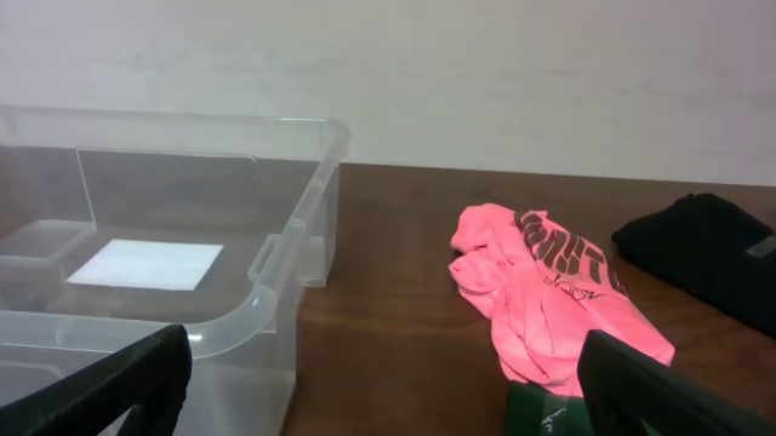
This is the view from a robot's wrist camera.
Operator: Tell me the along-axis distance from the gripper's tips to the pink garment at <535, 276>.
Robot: The pink garment is 20.3 cm ahead.
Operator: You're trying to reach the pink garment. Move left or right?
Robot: Pretty sure it's right.
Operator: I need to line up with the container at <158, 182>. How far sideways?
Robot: 23.8 cm left or so.
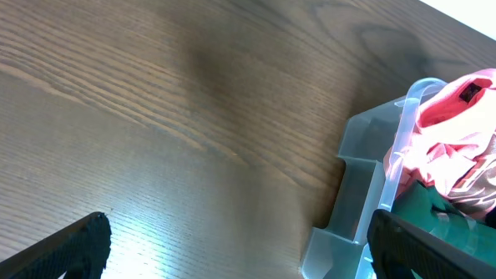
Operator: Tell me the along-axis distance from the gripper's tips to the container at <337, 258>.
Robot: The container is 14.3 cm ahead.
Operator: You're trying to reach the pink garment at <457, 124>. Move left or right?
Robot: Pretty sure it's right.
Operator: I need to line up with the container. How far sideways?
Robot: 12.2 cm right or so.
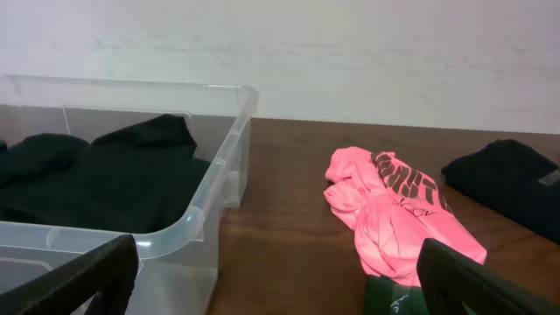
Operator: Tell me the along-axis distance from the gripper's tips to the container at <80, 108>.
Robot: The container is 31.8 cm ahead.
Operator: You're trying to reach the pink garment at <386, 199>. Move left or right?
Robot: Pretty sure it's right.
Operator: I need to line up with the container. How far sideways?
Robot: 28.1 cm left or so.
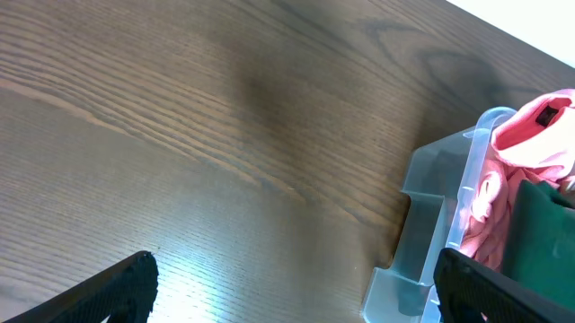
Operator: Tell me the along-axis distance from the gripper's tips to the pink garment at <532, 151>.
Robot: The pink garment at <532, 151> is 15.1 cm ahead.
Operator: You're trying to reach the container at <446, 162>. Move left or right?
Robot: Pretty sure it's right.
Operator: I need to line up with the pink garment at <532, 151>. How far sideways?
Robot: 20.4 cm right or so.
